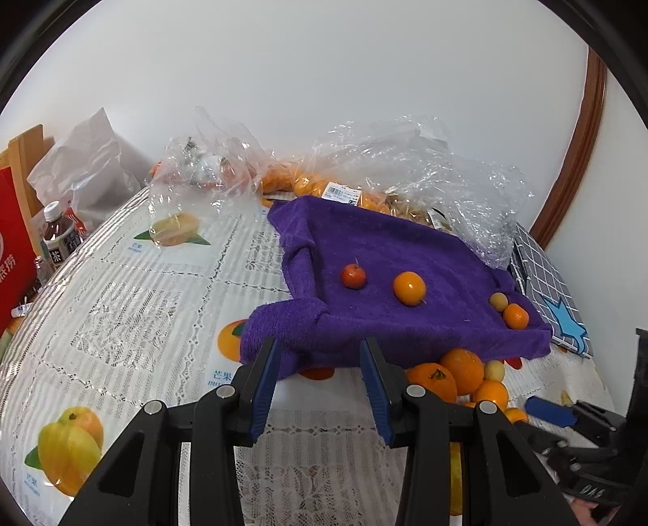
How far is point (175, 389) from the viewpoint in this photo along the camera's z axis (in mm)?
120

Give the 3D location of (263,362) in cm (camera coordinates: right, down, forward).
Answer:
(-2.3, 3.3, 9.4)

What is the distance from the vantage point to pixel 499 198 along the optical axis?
0.333 m

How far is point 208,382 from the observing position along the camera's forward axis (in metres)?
0.131

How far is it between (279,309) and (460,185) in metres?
0.399

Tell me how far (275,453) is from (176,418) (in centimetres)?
7.2

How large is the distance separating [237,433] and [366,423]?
0.103 metres

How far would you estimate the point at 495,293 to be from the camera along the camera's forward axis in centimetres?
28.4

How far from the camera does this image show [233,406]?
71 mm

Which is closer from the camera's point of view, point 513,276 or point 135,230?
point 135,230

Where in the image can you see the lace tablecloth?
(134, 308)

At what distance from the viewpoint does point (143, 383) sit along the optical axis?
114 mm

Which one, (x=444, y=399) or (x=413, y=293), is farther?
(x=413, y=293)

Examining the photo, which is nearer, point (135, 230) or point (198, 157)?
point (135, 230)

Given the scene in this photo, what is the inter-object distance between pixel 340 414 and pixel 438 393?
2.48 inches

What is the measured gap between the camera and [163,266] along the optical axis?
0.194 metres

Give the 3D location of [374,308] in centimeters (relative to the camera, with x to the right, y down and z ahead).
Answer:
(4.8, 2.5, 22.2)

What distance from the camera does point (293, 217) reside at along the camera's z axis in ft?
0.877
